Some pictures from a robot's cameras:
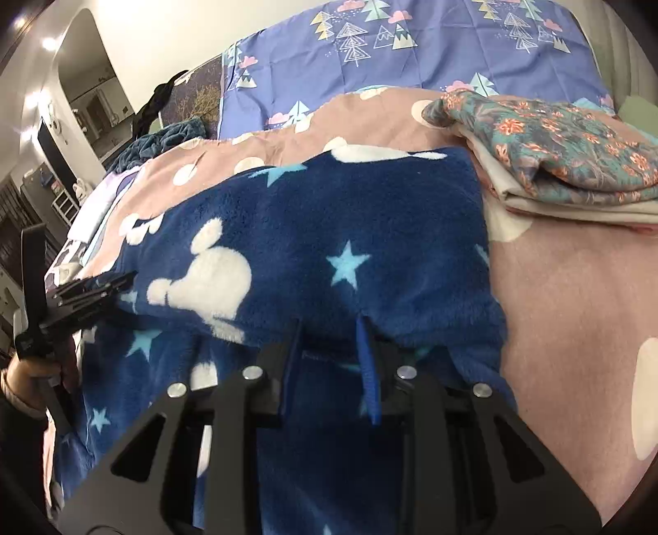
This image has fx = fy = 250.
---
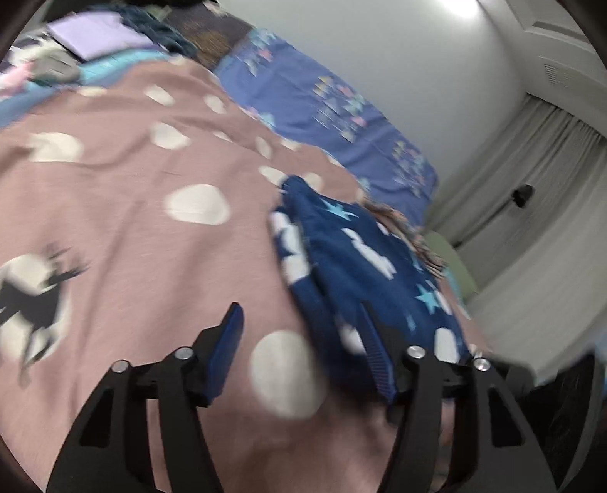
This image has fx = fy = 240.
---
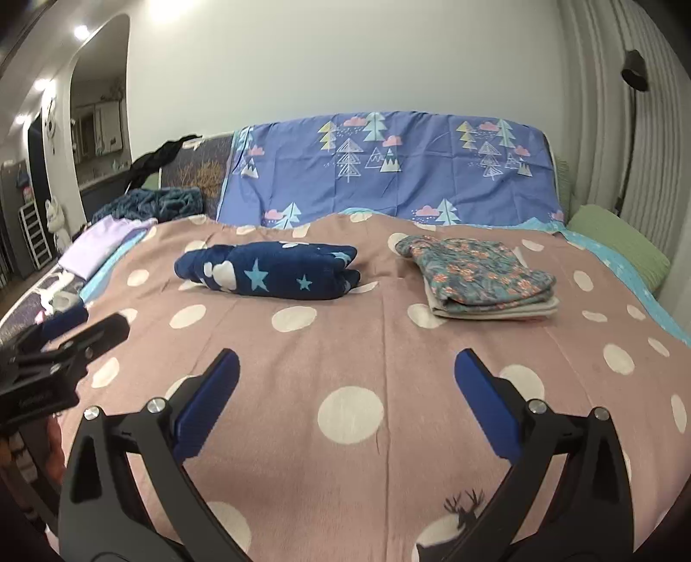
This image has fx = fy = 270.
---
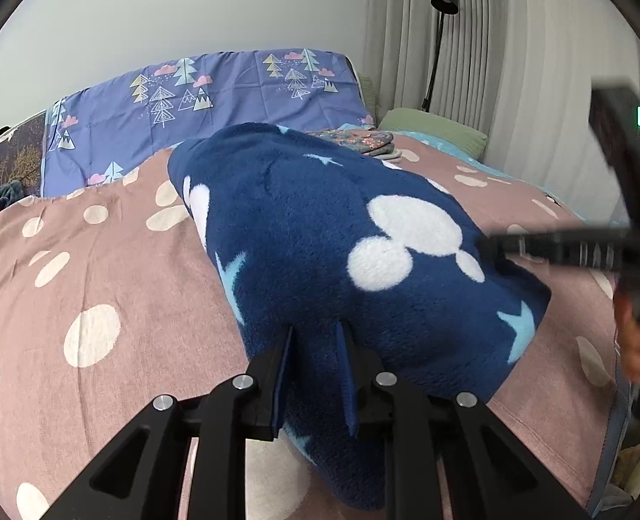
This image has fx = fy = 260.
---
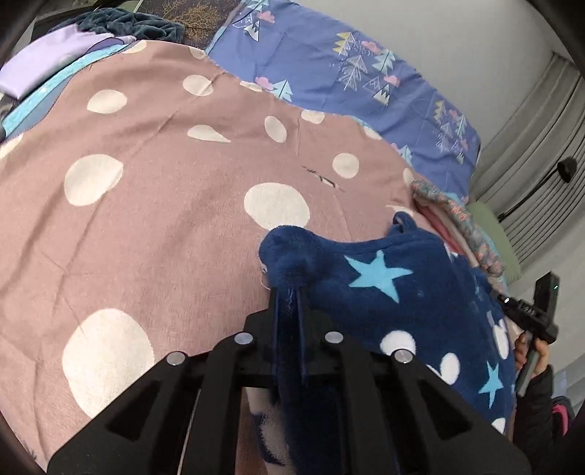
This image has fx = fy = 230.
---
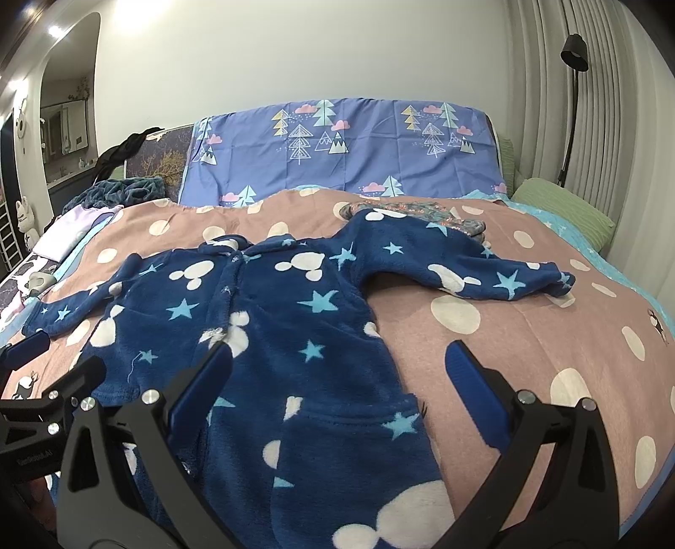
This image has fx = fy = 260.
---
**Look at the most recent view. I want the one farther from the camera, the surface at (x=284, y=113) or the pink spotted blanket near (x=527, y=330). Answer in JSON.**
{"answer": "surface at (x=284, y=113)"}

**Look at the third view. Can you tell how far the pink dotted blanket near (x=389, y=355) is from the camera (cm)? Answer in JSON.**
{"answer_cm": 31.4}

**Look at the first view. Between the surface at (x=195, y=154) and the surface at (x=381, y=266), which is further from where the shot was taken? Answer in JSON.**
{"answer": "surface at (x=195, y=154)"}

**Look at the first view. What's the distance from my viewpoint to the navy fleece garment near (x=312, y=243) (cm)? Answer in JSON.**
{"answer_cm": 12.7}

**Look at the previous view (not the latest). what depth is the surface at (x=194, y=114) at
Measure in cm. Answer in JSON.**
{"answer_cm": 32.9}

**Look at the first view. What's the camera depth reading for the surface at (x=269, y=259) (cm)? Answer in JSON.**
{"answer_cm": 12.7}

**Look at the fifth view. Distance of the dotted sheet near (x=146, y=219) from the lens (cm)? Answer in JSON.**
{"answer_cm": 17.6}

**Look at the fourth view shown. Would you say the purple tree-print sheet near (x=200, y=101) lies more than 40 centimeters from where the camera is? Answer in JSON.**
{"answer": true}

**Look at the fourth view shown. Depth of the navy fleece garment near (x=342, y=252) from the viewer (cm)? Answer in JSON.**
{"answer_cm": 12.1}

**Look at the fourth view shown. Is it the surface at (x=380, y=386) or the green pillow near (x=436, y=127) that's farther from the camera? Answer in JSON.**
{"answer": "green pillow near (x=436, y=127)"}

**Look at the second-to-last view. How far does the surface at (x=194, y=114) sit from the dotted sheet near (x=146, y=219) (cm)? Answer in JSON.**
{"answer_cm": 25.5}

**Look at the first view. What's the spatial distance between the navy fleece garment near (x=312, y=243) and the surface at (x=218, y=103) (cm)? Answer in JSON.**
{"answer_cm": 105.9}

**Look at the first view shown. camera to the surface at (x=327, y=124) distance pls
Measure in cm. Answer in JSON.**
{"answer_cm": 48.2}

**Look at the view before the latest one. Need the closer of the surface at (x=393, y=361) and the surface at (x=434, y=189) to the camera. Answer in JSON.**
{"answer": "surface at (x=393, y=361)"}

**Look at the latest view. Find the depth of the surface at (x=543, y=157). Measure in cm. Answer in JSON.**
{"answer_cm": 92.8}

